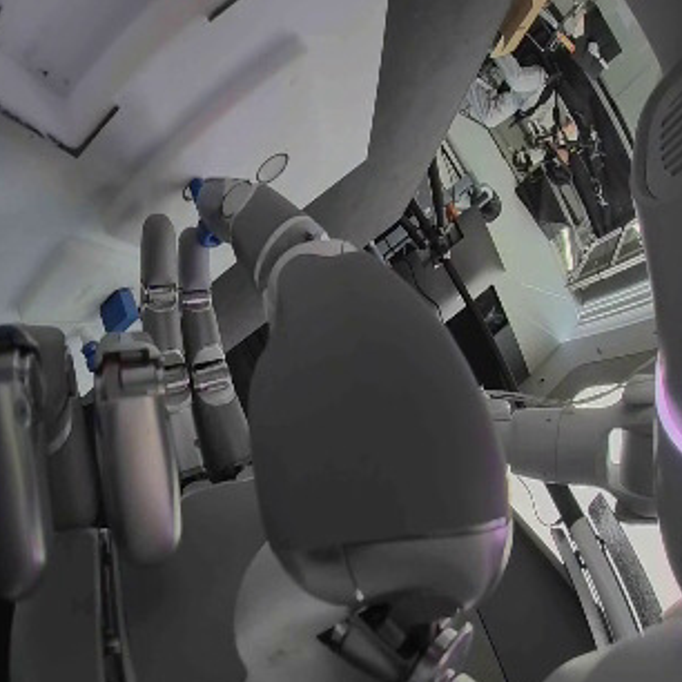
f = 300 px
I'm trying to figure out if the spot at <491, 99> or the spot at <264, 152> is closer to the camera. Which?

spot at <264, 152>

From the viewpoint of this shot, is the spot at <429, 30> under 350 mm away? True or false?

true

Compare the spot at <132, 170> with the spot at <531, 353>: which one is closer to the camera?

spot at <132, 170>

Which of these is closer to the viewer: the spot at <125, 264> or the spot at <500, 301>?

spot at <125, 264>

